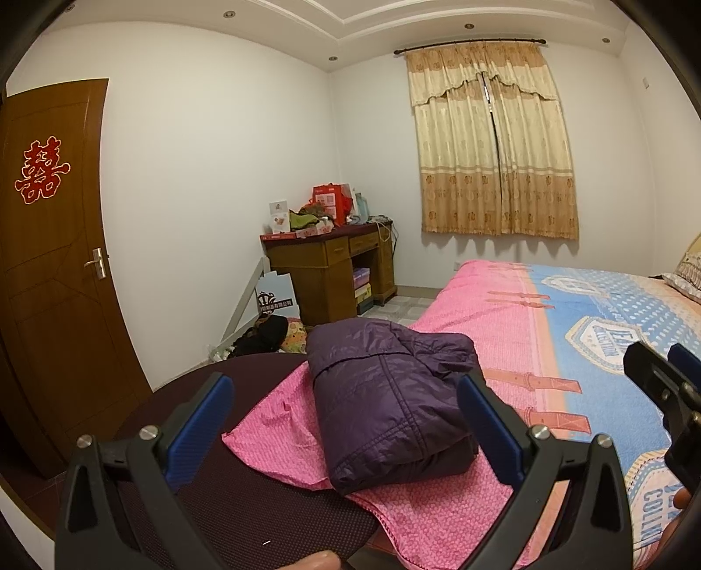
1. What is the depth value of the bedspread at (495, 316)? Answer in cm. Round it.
Roughly 67cm
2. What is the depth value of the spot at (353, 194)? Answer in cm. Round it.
Roughly 226cm
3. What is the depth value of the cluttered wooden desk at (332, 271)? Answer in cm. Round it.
Roughly 170cm
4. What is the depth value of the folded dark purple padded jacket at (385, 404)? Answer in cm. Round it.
Roughly 25cm
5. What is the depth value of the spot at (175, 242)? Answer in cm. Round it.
Roughly 126cm
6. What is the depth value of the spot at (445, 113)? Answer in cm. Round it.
Roughly 171cm
